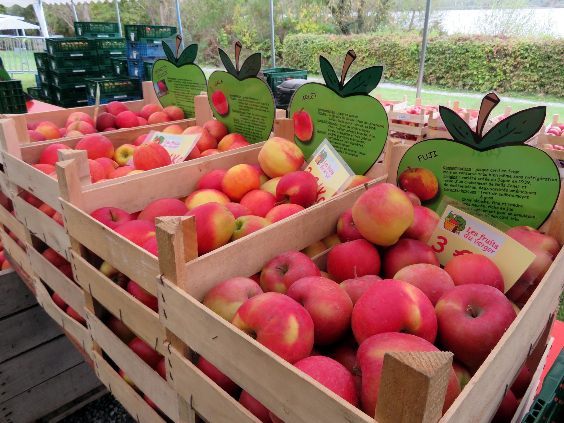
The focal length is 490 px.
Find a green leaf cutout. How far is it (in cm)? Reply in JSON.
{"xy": [514, 127], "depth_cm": 75.3}
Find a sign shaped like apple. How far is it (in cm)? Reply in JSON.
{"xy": [486, 167], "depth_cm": 79.2}
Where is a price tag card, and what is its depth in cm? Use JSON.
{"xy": [479, 242], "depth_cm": 75.6}
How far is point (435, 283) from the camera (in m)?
0.683
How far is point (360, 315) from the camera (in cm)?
60.6
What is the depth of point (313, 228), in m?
0.833
